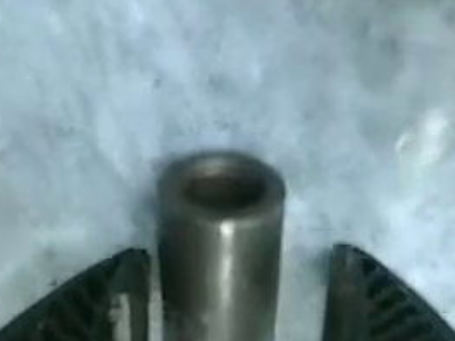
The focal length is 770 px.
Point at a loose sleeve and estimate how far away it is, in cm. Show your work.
Location: (219, 267)
Opposite edges: (159, 271), (280, 271)
Size in pixels = 280 - 159 = 121 px
True size ≈ 1.7 cm
Depth = focal length * true size / size in pixels = 770 * 1.7 / 121 = 10.8 cm
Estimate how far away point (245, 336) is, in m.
0.113
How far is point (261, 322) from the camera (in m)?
0.113
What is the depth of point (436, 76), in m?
0.105
